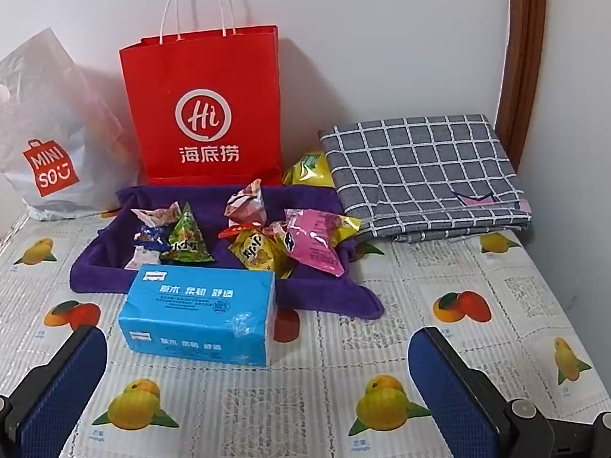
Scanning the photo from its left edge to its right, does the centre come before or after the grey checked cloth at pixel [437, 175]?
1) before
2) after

1

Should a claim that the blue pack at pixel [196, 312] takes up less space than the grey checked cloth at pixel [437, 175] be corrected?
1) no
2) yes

1

